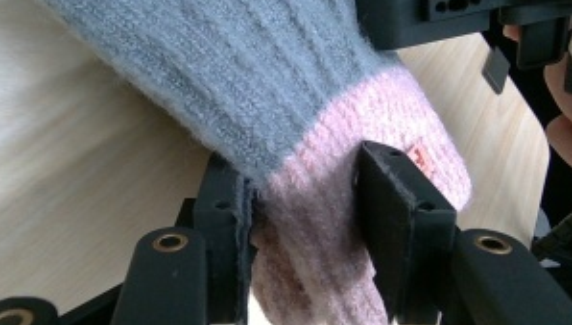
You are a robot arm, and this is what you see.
From the camera's point of view, which is nearer: the pink cuff at (313, 237) or point (37, 177)? Tell me briefly.
Answer: Closer: the pink cuff at (313, 237)
How far away from the viewer does point (465, 139) sit (meters)? Roughly is fine. Tell me briefly.
Answer: Close to 0.26 m.
What distance separates point (465, 139) from the pink cuff at (313, 237) (meters)? Roughly is fine. Tell me briefly.
Answer: About 0.21 m, straight-line.
How much further from the lens than point (311, 158) is point (4, 133) (meters)? Roughly is fine. Tell me briefly.
Answer: Roughly 0.02 m farther from the camera.
